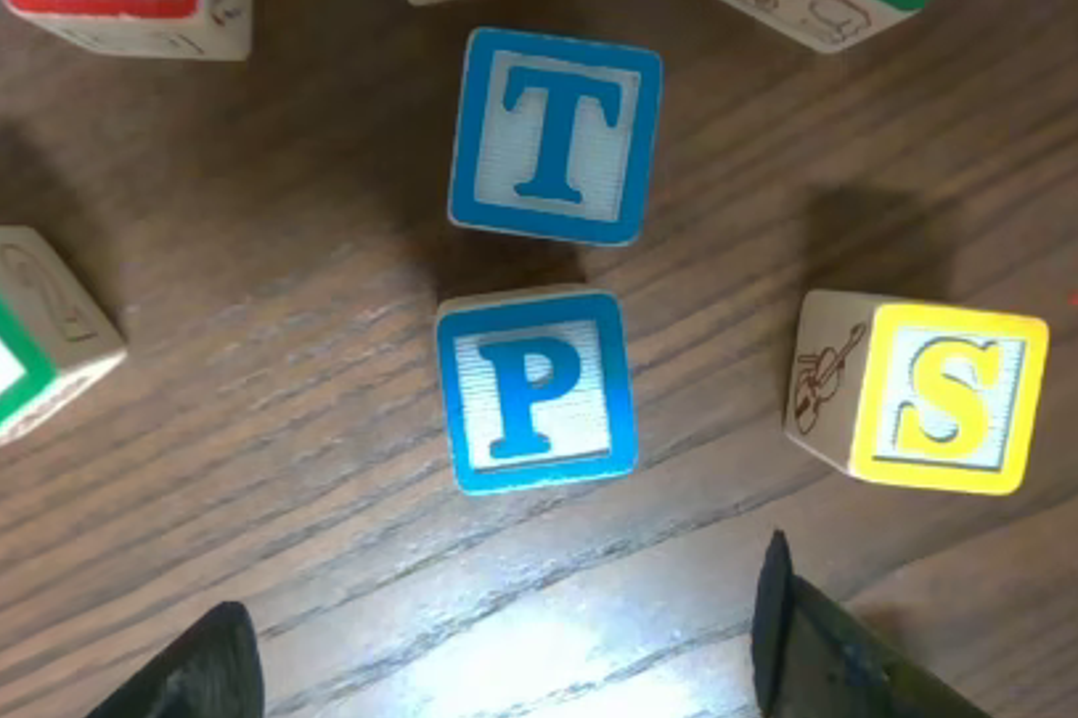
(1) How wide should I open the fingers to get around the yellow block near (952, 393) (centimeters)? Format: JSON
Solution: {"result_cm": 2.9}
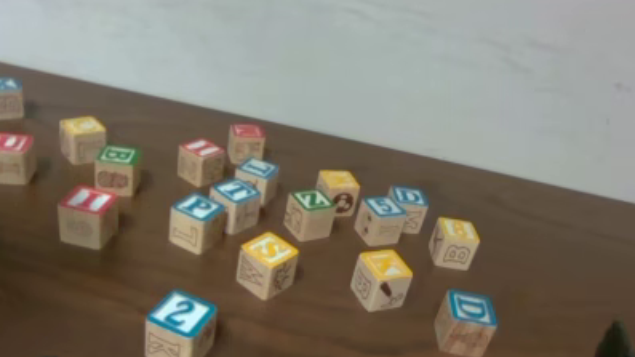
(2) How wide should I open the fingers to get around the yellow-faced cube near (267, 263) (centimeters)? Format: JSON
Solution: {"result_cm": 4.4}
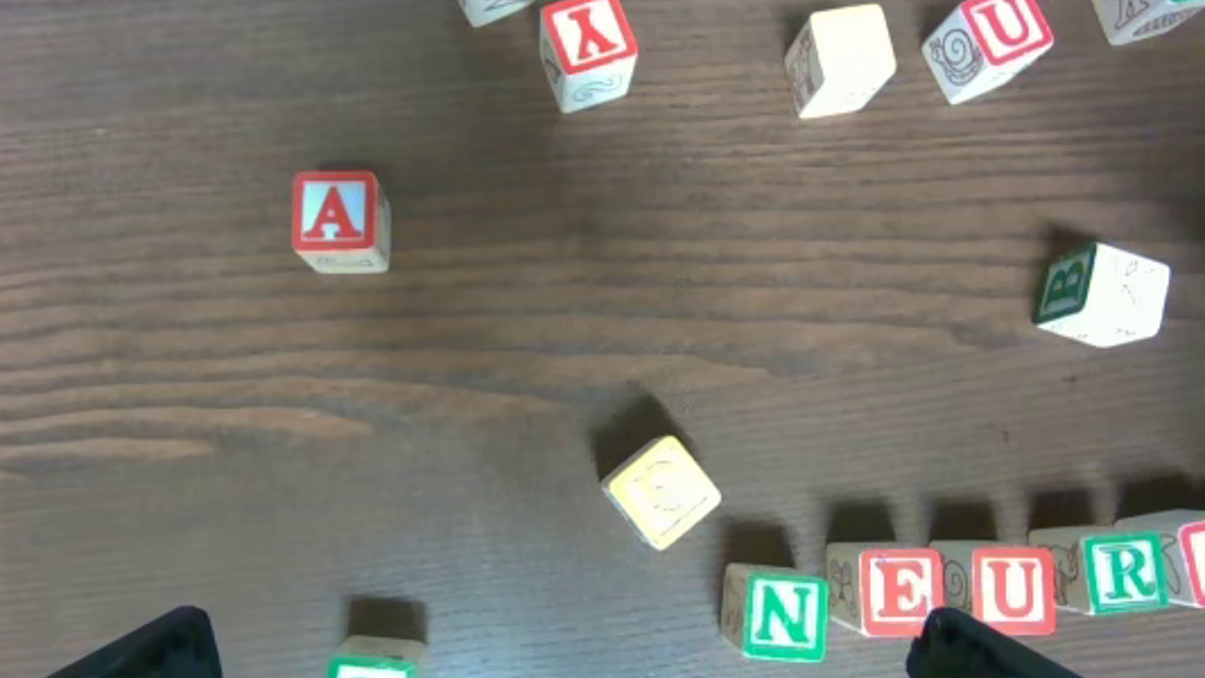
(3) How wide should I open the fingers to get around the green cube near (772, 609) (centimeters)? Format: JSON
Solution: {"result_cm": 3.7}
